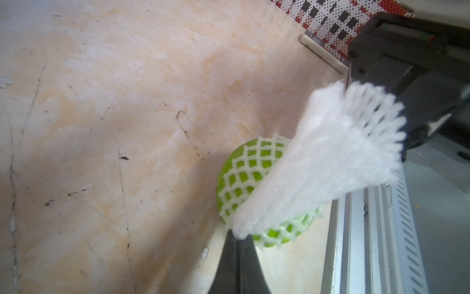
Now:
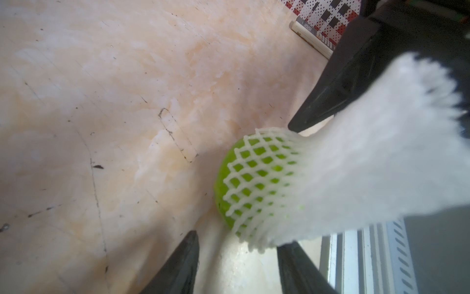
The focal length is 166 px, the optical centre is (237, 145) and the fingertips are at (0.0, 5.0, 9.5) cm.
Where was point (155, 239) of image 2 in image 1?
[170, 224]
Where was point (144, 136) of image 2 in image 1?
[163, 134]
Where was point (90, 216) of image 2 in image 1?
[116, 199]
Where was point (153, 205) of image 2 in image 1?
[169, 194]
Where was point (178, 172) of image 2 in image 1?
[191, 167]
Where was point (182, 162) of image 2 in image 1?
[195, 158]
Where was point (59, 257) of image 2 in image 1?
[90, 231]
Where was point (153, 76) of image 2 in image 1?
[172, 83]
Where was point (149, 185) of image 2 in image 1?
[166, 176]
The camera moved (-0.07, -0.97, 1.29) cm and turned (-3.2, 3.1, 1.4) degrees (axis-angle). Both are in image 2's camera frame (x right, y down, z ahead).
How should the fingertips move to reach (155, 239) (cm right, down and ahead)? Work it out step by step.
Same point in image 1: (170, 224)
Lens distortion: small
Corrected for the turn = (170, 224) rotated by (3.2, -3.1, -1.4) degrees = (163, 216)
Shift in y = 216 − 239 = -23 px
Pixels from centre = 216 − 145 = 71 px
Depth = (focal length × move down − pixels from centre × move ahead) / shift = (166 × (-0.97) − 71 × 1.29) / (-23) = (-161.02 − 91.59) / (-23) = -252.61 / (-23) = 11.0 cm
Right of the camera ≈ -5.5 cm
Down from the camera ≈ 5.9 cm
Offset = (right, down, depth) − fingertips = (-5.5, 5.9, 11.0) − (0.0, 5.0, 9.5) = (-5.5, 0.9, 1.5) cm
If I closed now, would that point be between the fingertips? no
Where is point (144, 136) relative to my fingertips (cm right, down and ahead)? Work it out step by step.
Same point in image 1: (163, 134)
Lens distortion: small
Corrected for the turn = (163, 134) rotated by (3.2, -3.1, -1.4) degrees = (151, 126)
Shift in y = 126 − 136 = -10 px
Pixels from centre = 126 − 145 = -19 px
Depth = (focal length × move down − pixels from centre × move ahead) / shift = (166 × (-0.97) − (-19) × 1.29) / (-10) = (-161.02 − (-24.51)) / (-10) = -136.51 / (-10) = 13.7 cm
Right of the camera ≈ -7.8 cm
Down from the camera ≈ -0.6 cm
Offset = (right, down, depth) − fingertips = (-7.8, -0.6, 13.7) − (0.0, 5.0, 9.5) = (-7.8, -5.6, 4.2) cm
If I closed now, would that point be between the fingertips? no
